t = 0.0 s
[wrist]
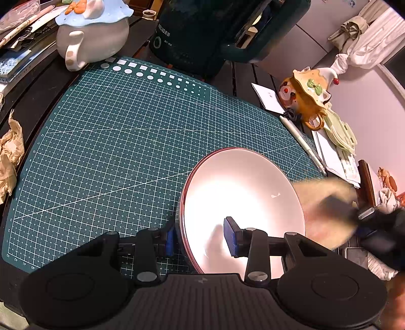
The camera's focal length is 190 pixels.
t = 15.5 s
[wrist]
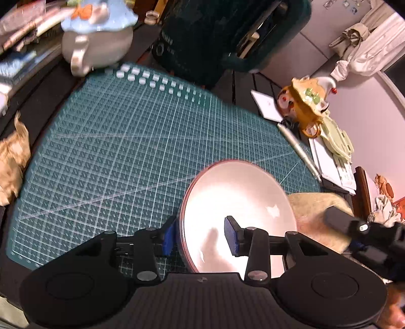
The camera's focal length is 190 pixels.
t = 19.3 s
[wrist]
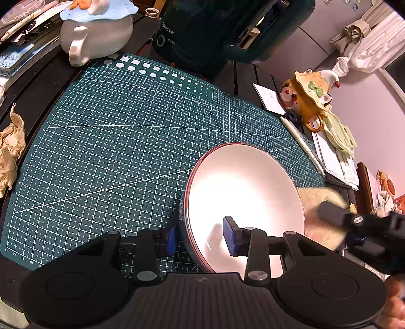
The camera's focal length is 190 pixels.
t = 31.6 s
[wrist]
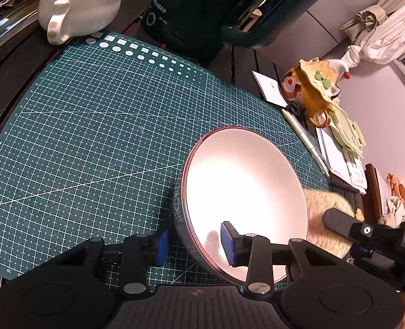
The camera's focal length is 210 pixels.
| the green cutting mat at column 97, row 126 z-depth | 170 mm. |
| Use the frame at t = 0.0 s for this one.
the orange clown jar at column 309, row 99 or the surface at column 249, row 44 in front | The surface at column 249, row 44. |
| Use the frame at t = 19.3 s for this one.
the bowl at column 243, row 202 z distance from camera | 158 mm. |
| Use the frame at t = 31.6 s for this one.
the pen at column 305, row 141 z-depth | 332 mm. |
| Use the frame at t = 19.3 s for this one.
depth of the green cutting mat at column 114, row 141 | 171 mm. |
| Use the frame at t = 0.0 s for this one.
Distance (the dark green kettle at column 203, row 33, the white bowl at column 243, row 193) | 232 mm. |
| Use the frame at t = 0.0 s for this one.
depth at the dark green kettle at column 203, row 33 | 216 mm. |
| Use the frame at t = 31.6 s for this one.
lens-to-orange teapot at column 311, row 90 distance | 328 mm. |
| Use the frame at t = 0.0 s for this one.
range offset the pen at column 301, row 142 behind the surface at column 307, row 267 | 256 mm. |
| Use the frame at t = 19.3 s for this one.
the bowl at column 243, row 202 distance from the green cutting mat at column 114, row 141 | 136 mm. |
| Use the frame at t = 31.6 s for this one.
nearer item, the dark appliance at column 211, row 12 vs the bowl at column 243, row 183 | The bowl. |
